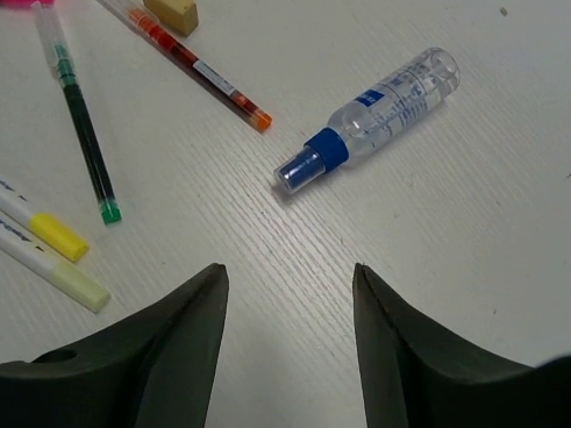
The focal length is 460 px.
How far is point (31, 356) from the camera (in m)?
0.232
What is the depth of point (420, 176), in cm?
28.7
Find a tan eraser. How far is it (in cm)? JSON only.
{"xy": [169, 4], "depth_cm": 26.9}
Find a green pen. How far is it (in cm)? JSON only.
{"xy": [78, 114], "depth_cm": 25.9}
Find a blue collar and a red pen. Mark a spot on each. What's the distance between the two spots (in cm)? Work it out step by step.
Blue collar: at (329, 148), depth ≈ 25.7 cm
Red pen: at (186, 56), depth ≈ 27.6 cm
Gap across the image ≈ 10.5 cm
Depth gap = 27.6 - 25.7 = 1.9 cm
Total distance = √(gap across the image² + depth gap²) = √(10.5² + 1.9²) = 10.7 cm
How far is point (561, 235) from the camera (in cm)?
29.1
